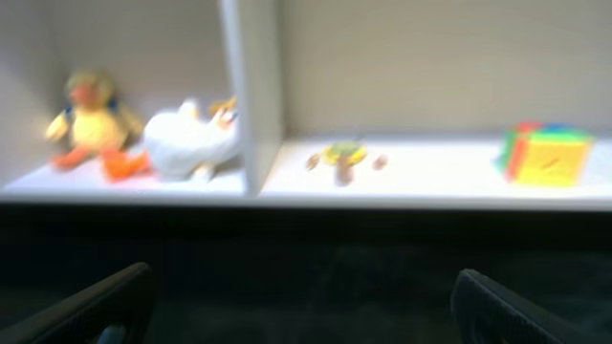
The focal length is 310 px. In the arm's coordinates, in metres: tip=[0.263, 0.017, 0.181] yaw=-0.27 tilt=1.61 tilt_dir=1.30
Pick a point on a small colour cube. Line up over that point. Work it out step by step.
Small colour cube: pixel (547, 149)
Spot straight below the gripper: below the image
Offset right in the image ≈ 0.219 m
Offset up in the image ≈ 0.199 m
Image right, in the arm's axes = (cos(yaw), sin(yaw)) = (cos(-0.27), sin(-0.27)) = (0.964, -0.267)
Image up, in the arm's axes = (-sin(yaw), cos(yaw)) = (0.267, 0.964)
Move = offset right × image right + offset up × image up = 0.219 × (0.964, -0.267) + 0.199 × (0.267, 0.964) = (0.264, 0.133) m
New position = tip + move = (0.263, 0.017) + (0.264, 0.133) = (0.527, 0.150) m
Distance to move = √(0.264² + 0.133²) = 0.296 m
Already lined up (within 0.02 m)? 0.296 ≥ 0.02, so no
